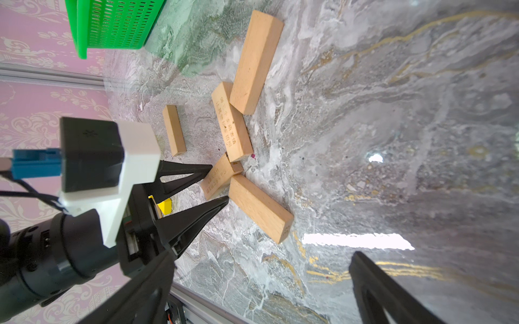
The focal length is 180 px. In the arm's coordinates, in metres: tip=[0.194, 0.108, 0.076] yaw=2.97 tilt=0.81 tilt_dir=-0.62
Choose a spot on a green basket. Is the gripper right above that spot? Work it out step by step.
Green basket: pixel (109, 24)
Spot straight below the gripper: (320, 217)
Gap right in the image ~ -0.303 m
Gap up in the image ~ 0.207 m
Image right, in the arm's axes = (cos(yaw), sin(yaw)) = (cos(2.97), sin(2.97)) = (-0.985, 0.171)
Image up, in the arm's axes = (-sin(yaw), cos(yaw)) = (-0.171, -0.985)
Move = gap right * image right + gap up * image up = -0.303 * (-0.985, 0.171) + 0.207 * (-0.171, -0.985) = (0.263, -0.256) m
Goal = tip + move = (0.194, 0.108) + (0.263, -0.256) = (0.457, -0.148) m
Length of the move = sqrt(0.263**2 + (-0.256)**2) = 0.367 m
Lined up (within 0.02 m)? 0.367 >= 0.02, so no
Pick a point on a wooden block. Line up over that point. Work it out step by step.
Wooden block: pixel (265, 27)
Spot straight below the gripper: (320, 217)
Gap right in the image ~ -0.043 m
Gap up in the image ~ 0.137 m
Image right, in the arm's axes = (cos(yaw), sin(yaw)) = (cos(2.97), sin(2.97)) = (-0.985, 0.171)
Image up, in the arm's axes = (-sin(yaw), cos(yaw)) = (-0.171, -0.985)
Move = gap right * image right + gap up * image up = -0.043 * (-0.985, 0.171) + 0.137 * (-0.171, -0.985) = (0.019, -0.142) m
Goal = tip + move = (0.194, 0.108) + (0.019, -0.142) = (0.213, -0.034) m
Length of the move = sqrt(0.019**2 + (-0.142)**2) = 0.143 m
Lined up before the move (within 0.02 m)? 0.143 >= 0.02, so no
